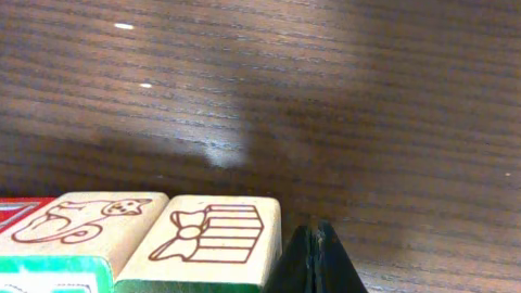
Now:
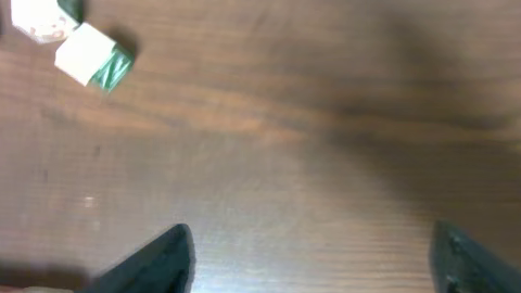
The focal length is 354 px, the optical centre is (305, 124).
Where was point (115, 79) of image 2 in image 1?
out of view
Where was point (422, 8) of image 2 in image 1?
out of view
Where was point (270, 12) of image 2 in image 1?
out of view
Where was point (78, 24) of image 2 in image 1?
out of view
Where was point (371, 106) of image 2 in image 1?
out of view
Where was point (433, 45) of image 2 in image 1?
out of view
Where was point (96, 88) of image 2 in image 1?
out of view
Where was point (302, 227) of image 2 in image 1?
out of view
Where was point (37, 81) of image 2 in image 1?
out of view
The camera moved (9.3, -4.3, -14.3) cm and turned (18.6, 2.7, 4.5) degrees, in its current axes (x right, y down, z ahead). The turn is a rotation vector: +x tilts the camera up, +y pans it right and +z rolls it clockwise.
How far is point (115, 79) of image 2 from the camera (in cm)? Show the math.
Same point in image 1: out of view, so can't triangulate
Depth ≈ 25.9 cm
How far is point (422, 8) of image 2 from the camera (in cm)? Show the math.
Same point in image 1: out of view, so can't triangulate
Depth ≈ 28.6 cm
